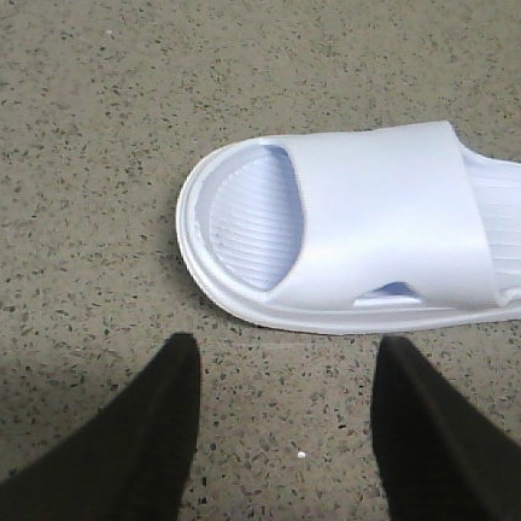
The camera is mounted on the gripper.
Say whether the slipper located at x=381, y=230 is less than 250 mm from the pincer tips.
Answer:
yes
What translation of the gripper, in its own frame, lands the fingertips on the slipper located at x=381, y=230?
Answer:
38 mm right, 22 mm down and 125 mm forward
